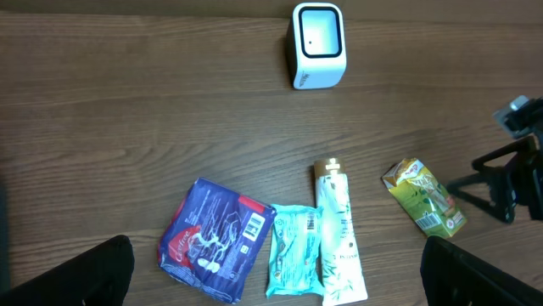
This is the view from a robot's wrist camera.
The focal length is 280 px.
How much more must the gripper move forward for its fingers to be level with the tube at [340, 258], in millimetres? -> 216
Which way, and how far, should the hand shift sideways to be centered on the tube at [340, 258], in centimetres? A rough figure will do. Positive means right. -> +10
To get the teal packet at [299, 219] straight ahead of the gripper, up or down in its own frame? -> down
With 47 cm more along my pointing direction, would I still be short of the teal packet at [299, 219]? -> No.
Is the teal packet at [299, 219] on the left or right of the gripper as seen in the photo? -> right
